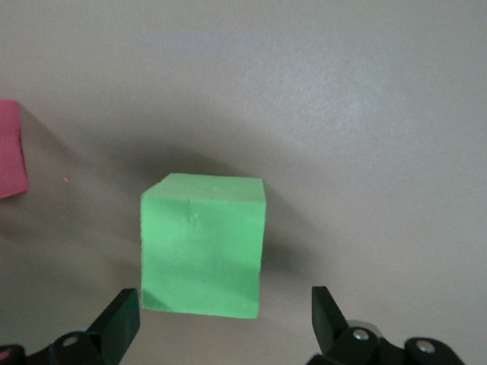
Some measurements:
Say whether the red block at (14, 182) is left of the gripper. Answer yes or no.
Yes.

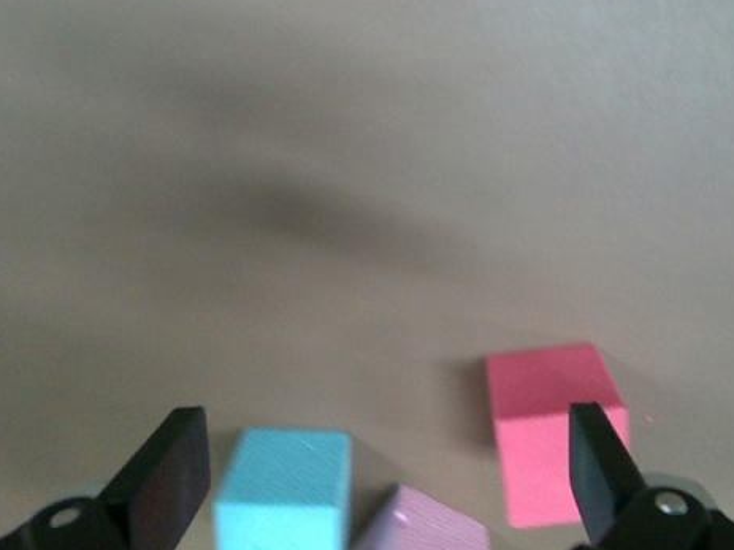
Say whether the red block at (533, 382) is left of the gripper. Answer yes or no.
No.

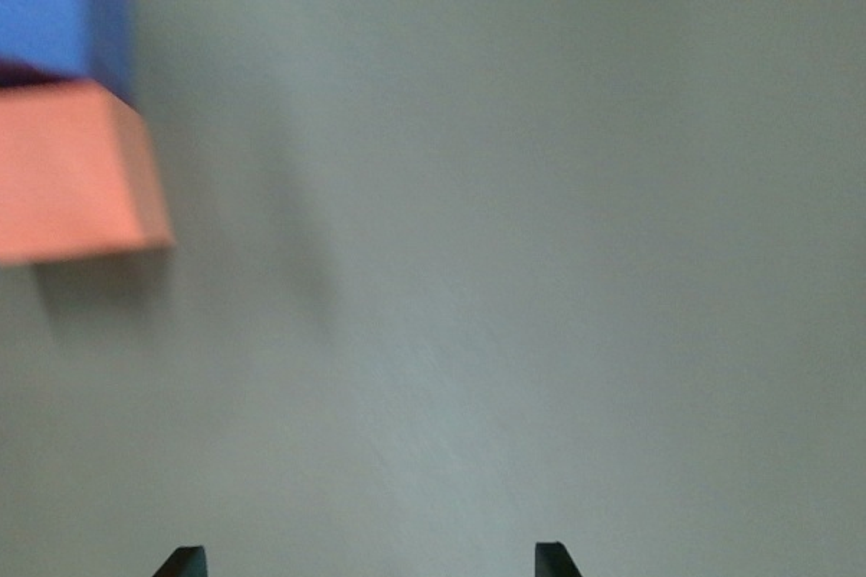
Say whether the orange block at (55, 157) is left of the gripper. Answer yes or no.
Yes.

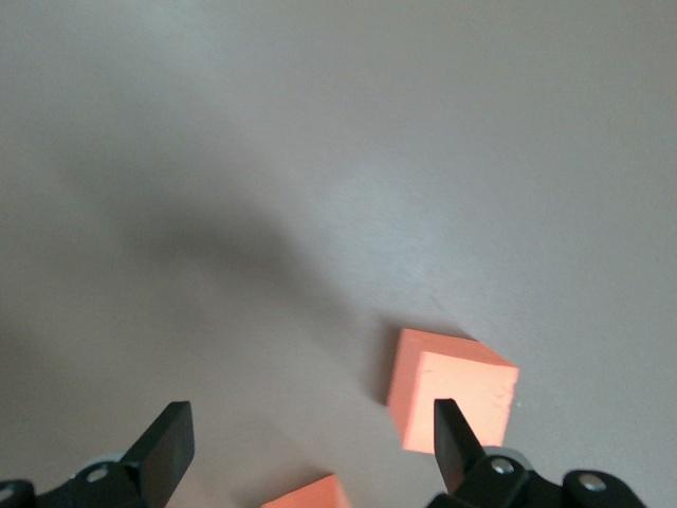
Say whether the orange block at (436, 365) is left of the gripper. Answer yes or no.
No.

